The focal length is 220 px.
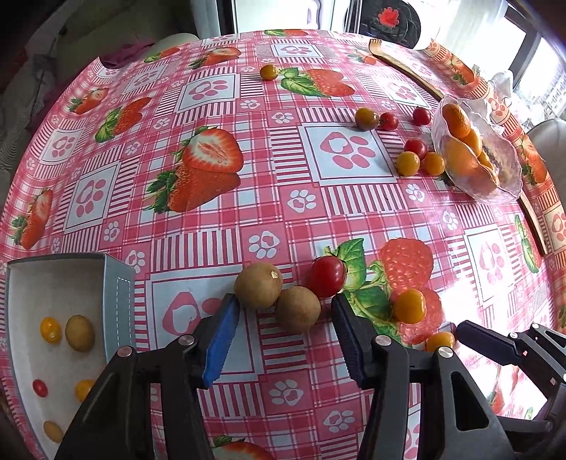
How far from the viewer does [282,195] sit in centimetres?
15.0

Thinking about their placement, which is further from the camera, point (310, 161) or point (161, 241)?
point (310, 161)

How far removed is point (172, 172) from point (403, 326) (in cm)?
20.8

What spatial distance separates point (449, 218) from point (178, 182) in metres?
0.227

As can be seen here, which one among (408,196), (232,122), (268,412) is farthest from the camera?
(232,122)

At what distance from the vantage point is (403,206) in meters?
0.151

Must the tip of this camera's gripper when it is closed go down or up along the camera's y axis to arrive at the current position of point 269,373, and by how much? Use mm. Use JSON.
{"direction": "down", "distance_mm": 42}

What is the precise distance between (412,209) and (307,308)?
115 mm

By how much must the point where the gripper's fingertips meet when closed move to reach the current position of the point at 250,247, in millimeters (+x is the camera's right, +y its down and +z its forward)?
(-21, -31, 7)

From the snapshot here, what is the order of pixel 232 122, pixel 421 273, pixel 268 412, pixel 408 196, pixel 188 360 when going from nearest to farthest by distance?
pixel 188 360 < pixel 268 412 < pixel 421 273 < pixel 408 196 < pixel 232 122

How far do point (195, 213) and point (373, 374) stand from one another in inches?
5.53

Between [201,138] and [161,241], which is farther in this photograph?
[201,138]

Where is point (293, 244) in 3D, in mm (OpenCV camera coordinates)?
(5, 2, 138)

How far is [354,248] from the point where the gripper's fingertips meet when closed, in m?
0.056

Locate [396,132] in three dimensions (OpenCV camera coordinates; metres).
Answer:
(0.113, -0.111, 0.181)

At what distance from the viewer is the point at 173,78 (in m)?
0.216

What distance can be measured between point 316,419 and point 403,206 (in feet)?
0.535

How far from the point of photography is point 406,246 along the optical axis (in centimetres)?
14.0

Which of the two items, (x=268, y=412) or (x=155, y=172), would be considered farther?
(x=155, y=172)

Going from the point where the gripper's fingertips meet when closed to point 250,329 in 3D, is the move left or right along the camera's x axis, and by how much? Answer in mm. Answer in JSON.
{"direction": "left", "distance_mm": 20}

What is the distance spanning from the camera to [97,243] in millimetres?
134

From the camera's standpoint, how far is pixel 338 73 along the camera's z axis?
218 millimetres

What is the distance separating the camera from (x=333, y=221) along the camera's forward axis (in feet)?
0.473

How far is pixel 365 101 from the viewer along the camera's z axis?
0.197 m

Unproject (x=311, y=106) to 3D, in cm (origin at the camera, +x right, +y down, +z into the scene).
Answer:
(2.7, -13.6, 18.8)

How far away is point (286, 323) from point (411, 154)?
0.514 ft

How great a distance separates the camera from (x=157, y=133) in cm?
17.4
